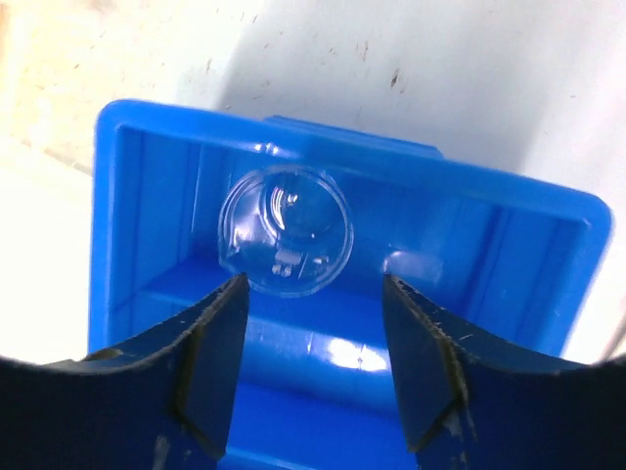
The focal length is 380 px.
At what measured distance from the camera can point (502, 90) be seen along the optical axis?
20.4 cm

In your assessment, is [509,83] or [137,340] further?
[509,83]

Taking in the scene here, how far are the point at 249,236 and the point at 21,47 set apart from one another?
18.1 cm

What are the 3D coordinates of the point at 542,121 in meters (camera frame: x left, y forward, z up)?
(-0.122, 0.206, 0.063)

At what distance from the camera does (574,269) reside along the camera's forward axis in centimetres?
14.2

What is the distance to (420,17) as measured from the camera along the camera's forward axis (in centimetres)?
20.1

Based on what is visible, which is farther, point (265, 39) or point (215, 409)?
point (265, 39)

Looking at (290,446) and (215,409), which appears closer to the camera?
(215,409)

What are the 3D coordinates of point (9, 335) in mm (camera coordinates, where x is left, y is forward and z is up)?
(233, 286, -74)

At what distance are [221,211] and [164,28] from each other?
10.9cm

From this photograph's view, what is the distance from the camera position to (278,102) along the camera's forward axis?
0.220m

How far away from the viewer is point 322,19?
20.7 centimetres

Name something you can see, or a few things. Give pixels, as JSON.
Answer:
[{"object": "small clear beaker", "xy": [286, 230]}]

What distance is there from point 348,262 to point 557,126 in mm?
138

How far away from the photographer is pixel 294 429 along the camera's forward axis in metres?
0.232

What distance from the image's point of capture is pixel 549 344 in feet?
0.497

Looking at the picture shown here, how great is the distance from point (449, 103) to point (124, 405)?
0.209 m

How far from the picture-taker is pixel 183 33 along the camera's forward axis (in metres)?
0.217
